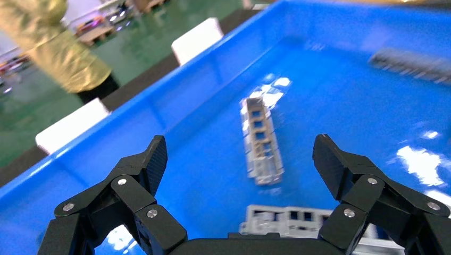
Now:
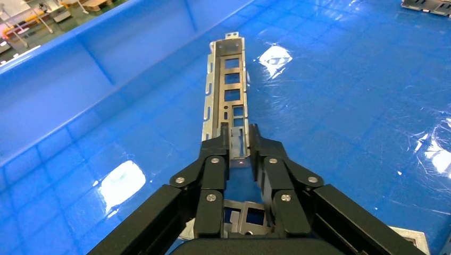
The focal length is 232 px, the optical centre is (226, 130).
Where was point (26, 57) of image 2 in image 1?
[114, 115]
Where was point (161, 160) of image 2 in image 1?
[214, 184]
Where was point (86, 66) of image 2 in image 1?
[149, 116]
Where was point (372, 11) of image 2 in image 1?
[350, 67]
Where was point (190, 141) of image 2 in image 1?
[233, 169]
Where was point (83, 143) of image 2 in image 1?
hidden
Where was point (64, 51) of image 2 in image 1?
[137, 108]
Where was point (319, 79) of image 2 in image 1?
[319, 121]
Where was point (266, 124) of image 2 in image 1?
[287, 153]
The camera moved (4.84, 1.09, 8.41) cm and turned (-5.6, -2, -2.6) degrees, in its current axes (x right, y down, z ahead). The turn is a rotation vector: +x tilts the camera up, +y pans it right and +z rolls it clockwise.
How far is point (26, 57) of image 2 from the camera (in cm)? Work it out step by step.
Match in image 1: (114, 115)
Lens distortion: small
Corrected for the turn = (114, 115) rotated by (5.6, 2, 2.6) degrees = (124, 88)
Disparity in x = 124 - 26 = 98 px
Pixels from centre = 124 - 226 = -102 px
Depth = (focal length * move right - pixels from centre * move ahead) / disparity = (232 * 4.84 - (-102) * 8.41) / 98 = (1122.88 - (-857.82)) / 98 = 1980.7 / 98 = 20.2 cm
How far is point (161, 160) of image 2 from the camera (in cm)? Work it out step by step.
Match in image 1: (214, 184)
Lens distortion: small
Corrected for the turn = (214, 184) rotated by (5.6, 2, 2.6) degrees = (220, 160)
Disparity in x = 220 - 161 = 59 px
Pixels from centre = 220 - 226 = -6 px
Depth = (focal length * move right - pixels from centre * move ahead) / disparity = (232 * 4.84 - (-6) * 8.41) / 59 = (1122.88 - (-50.46)) / 59 = 1173.34 / 59 = 19.9 cm
